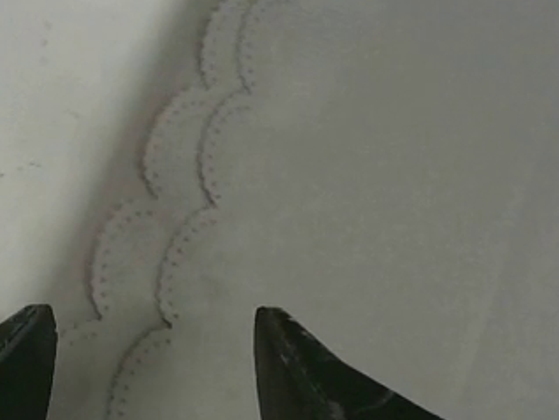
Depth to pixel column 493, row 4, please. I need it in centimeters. ~24.8 centimeters.
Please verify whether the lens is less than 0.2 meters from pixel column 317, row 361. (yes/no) Yes.
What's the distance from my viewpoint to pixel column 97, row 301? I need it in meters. ~0.189 meters.
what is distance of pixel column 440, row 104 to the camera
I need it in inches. ~9.3 inches.
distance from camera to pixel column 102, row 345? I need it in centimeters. ~18.7 centimeters.
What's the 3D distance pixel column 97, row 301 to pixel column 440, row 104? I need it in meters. ~0.128 meters.
